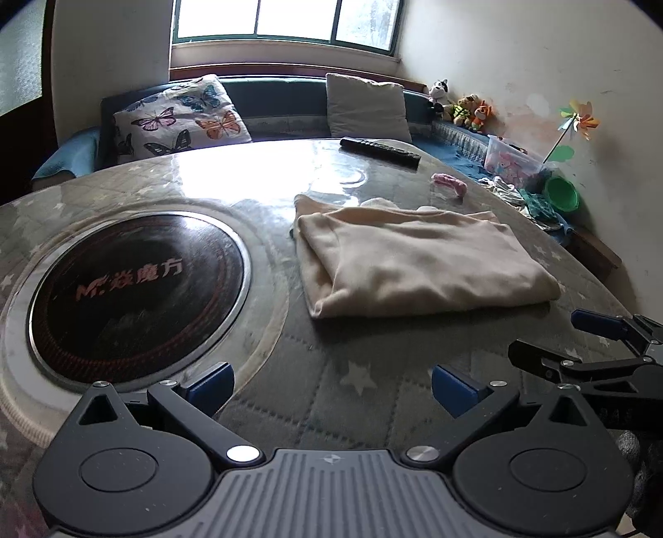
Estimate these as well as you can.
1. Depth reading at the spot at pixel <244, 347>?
208mm.
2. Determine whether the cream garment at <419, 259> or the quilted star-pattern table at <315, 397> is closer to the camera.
The quilted star-pattern table.
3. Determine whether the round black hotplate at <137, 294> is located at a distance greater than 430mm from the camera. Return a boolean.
False
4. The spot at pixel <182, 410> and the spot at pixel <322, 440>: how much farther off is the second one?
92mm.
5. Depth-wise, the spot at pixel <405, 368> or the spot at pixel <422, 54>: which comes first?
The spot at pixel <405, 368>.
